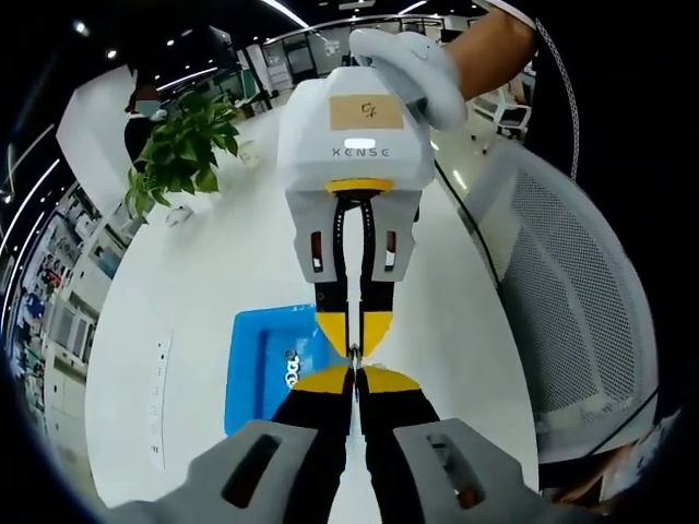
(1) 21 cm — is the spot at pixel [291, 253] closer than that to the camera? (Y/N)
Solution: N
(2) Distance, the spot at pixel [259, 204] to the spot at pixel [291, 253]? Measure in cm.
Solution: around 21.3 cm
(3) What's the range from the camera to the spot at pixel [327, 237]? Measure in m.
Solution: around 0.146 m
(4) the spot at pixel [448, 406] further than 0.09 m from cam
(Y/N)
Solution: Y
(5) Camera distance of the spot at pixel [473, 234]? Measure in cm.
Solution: around 36.6 cm
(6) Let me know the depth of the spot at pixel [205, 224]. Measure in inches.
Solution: around 20.9 in
